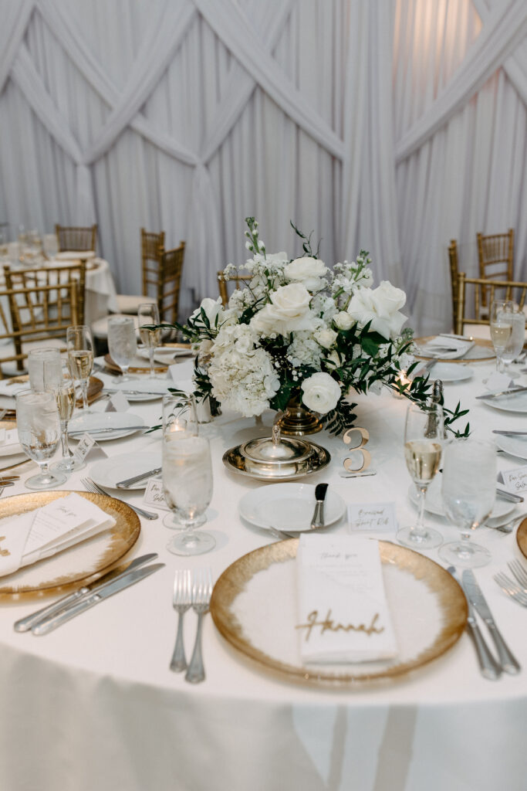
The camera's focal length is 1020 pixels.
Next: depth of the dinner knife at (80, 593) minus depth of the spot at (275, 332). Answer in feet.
About -1.3 ft
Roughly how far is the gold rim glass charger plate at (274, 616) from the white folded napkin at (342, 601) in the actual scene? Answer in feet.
About 0.3 ft
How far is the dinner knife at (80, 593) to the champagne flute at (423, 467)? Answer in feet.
About 1.6 ft
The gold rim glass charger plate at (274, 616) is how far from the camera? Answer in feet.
About 4.2 ft
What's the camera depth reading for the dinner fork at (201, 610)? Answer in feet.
About 4.3 ft
